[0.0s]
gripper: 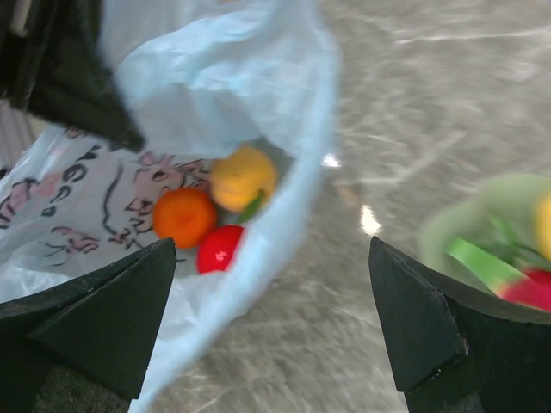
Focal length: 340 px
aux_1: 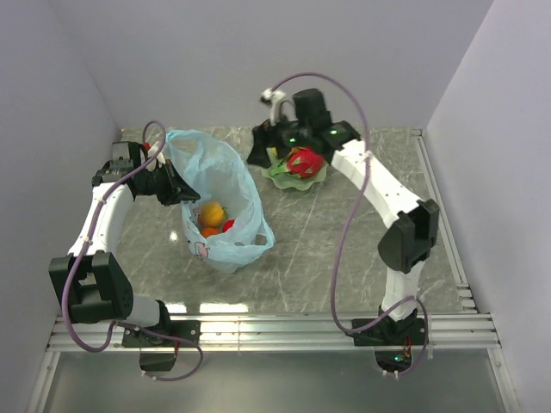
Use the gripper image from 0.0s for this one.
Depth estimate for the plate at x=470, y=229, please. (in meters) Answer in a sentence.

From the lens, the plate at x=470, y=229 is about 0.349 m away.

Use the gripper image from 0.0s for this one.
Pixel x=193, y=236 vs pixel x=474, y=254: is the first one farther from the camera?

Yes.

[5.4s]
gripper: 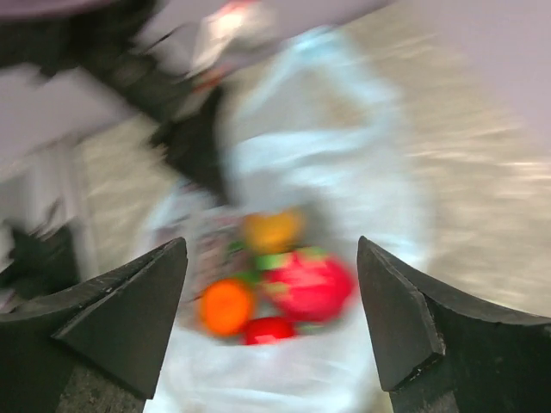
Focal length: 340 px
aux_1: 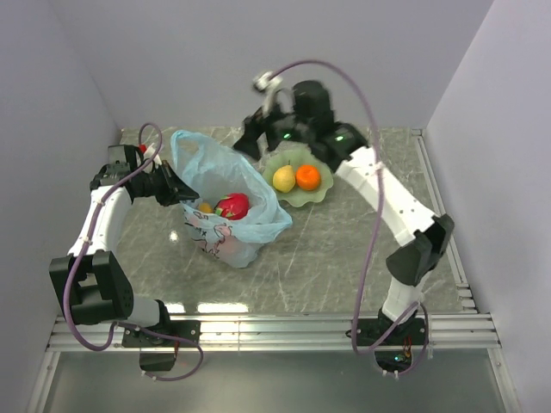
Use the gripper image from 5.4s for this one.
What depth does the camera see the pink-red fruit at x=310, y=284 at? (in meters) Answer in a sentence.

Measured from the camera, the pink-red fruit at x=310, y=284 is 0.397 m away.

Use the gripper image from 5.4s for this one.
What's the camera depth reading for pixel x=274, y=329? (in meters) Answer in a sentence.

From the lens, pixel x=274, y=329 is about 0.393 m away.

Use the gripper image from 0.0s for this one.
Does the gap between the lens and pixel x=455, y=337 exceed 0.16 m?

No.

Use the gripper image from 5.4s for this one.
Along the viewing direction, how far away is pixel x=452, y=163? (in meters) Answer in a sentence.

Pixel x=452, y=163 has a depth from the camera of 0.527 m.

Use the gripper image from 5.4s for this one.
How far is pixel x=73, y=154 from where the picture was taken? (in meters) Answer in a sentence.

The distance from the camera to pixel x=73, y=154 is 0.646 m.

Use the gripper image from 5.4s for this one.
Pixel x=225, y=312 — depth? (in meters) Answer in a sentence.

The range from the camera to pixel x=225, y=312 is 0.409 m.

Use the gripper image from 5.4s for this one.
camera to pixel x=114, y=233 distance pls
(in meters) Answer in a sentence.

The distance between the lens and pixel x=114, y=233 is 0.565 m.

